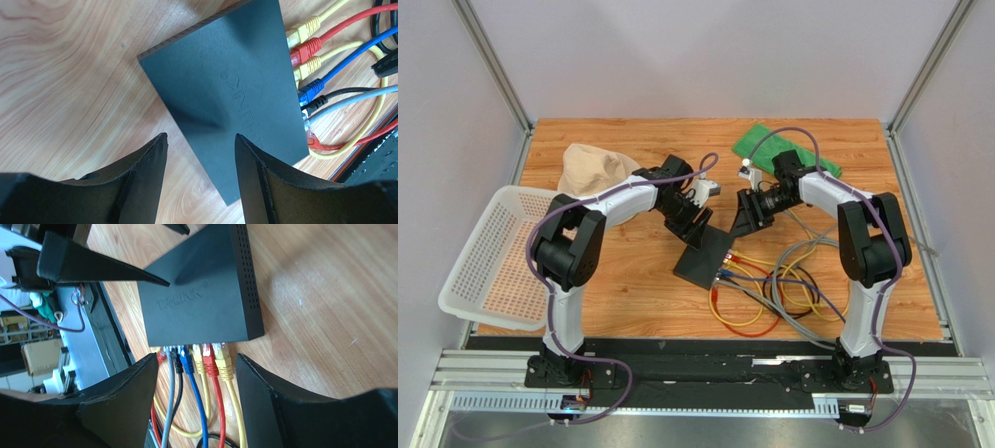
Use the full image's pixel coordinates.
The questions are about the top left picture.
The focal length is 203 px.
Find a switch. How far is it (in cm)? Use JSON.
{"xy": [224, 93], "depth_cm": 14.6}
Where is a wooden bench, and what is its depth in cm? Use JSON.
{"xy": [70, 84], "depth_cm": 13.4}
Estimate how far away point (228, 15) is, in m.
0.125
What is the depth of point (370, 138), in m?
0.263
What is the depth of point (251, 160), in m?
0.101
